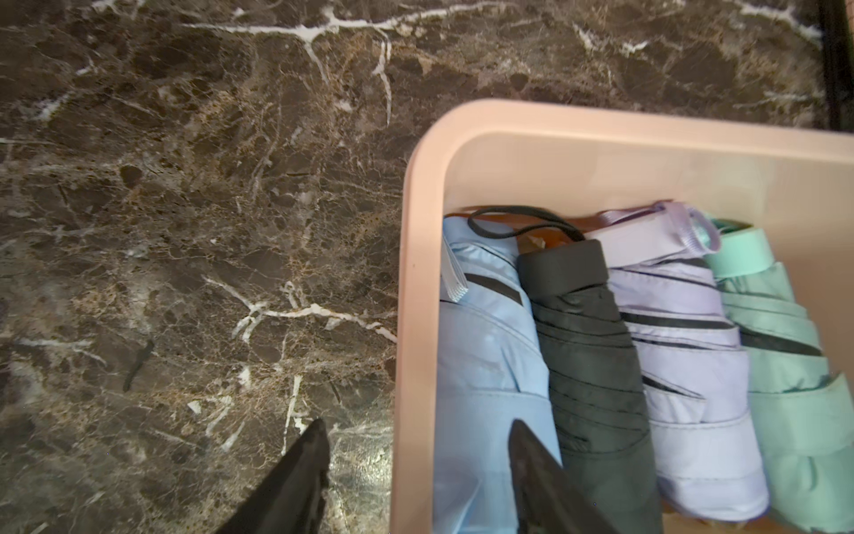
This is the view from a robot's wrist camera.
Would swinging the camera left bring the umbrella at (585, 340) closer to the middle of the image?
[1] yes
[2] no
Answer: [2]
If the gripper's lateral error is its position minus the umbrella at (585, 340)'s, with rightward positive in the camera view, is that error negative or positive?
[1] negative
[2] positive
Answer: [1]
